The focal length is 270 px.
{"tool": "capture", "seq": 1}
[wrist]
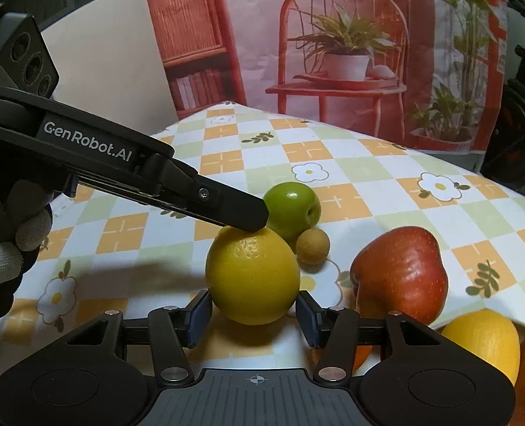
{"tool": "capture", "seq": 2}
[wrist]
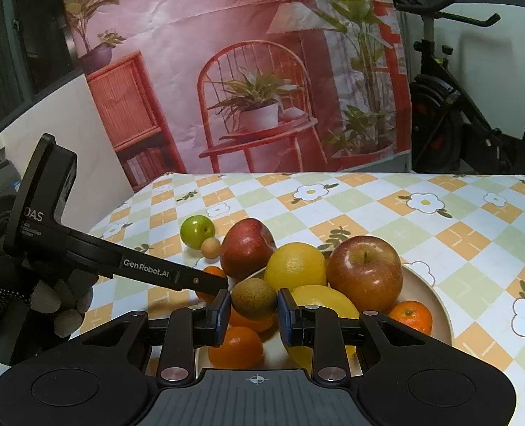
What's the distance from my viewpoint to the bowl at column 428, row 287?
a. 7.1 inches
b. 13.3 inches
a

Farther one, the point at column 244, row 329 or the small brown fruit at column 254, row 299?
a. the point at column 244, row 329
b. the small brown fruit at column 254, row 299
a

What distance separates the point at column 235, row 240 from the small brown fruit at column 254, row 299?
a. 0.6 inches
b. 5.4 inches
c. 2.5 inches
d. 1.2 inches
b

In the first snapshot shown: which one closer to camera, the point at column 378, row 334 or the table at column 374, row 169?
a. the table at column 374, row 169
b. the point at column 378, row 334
b

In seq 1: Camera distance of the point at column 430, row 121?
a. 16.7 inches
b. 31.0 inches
b

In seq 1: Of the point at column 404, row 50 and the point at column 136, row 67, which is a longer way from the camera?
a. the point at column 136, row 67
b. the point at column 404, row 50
a

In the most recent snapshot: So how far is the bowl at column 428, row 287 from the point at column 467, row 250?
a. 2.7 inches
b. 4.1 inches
b

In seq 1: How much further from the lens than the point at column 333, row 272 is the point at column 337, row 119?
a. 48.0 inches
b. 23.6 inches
b

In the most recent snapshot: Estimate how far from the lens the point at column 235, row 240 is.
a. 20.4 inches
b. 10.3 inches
b

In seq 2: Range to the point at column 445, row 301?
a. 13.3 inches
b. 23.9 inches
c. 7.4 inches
c

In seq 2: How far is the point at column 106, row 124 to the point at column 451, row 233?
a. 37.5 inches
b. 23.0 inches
a

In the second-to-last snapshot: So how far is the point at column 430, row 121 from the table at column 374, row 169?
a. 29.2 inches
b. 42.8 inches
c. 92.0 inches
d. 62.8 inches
a

